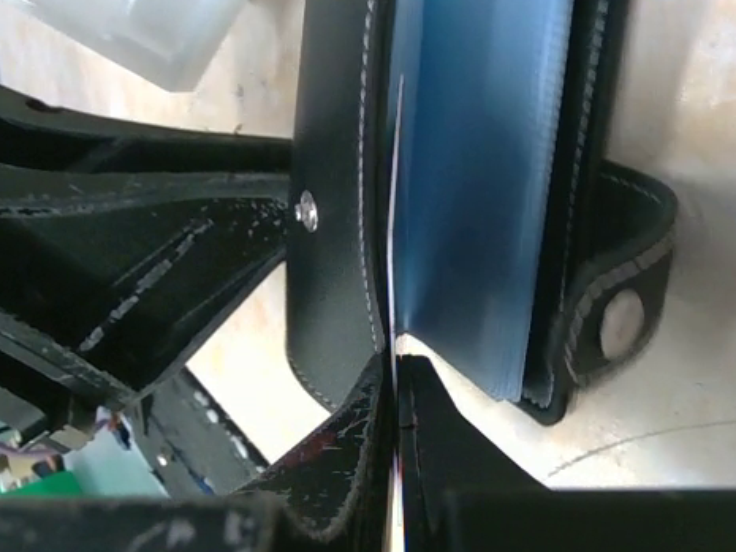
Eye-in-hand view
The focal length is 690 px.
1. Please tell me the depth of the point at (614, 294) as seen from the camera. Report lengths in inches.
Roughly 4.3 inches.
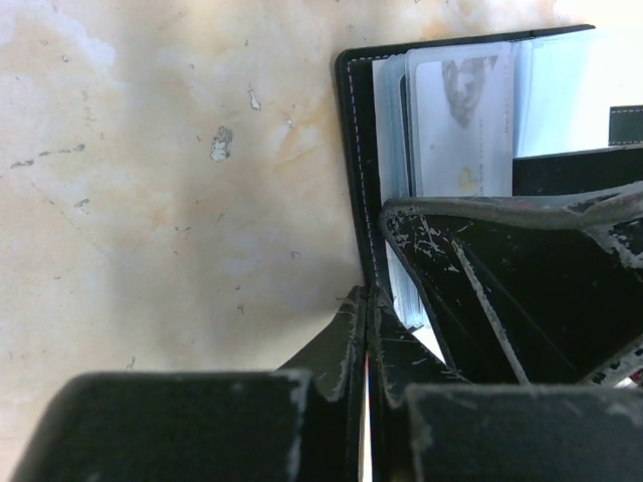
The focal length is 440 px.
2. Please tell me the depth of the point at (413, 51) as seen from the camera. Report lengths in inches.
Roughly 5.3 inches.
